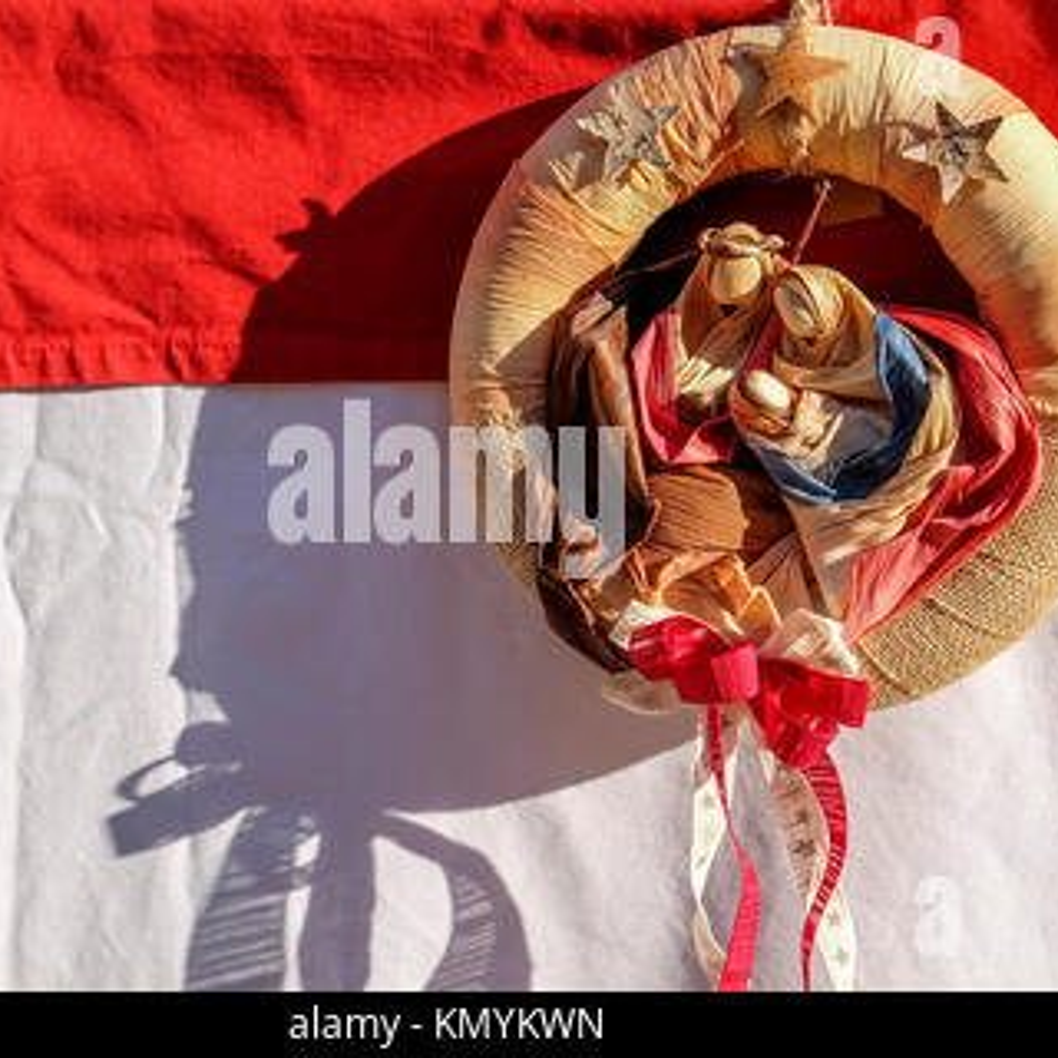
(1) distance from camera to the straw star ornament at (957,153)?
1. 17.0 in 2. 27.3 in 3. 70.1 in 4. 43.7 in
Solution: 4.
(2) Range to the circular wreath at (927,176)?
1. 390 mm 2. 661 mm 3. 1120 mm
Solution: 3.
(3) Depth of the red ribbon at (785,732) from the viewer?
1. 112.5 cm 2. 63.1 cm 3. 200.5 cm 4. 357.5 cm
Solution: 1.
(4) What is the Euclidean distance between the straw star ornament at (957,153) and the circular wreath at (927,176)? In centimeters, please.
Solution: 1.7 cm
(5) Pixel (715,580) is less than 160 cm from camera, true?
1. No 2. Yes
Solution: 2.
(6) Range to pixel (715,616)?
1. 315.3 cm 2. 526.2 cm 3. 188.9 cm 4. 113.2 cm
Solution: 4.
